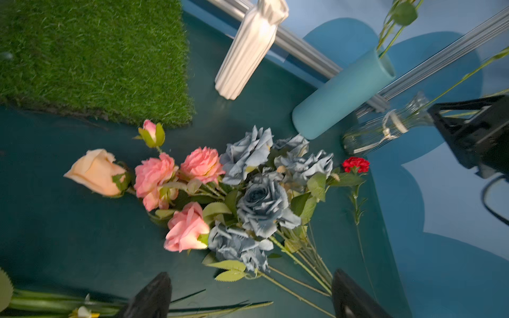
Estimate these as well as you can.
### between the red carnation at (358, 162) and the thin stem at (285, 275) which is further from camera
red carnation

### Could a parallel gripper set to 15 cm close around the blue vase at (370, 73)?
Yes

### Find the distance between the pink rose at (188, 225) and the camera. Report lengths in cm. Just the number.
21.9

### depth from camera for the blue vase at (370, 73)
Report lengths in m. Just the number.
0.328

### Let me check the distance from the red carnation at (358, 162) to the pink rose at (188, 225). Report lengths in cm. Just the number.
48.7

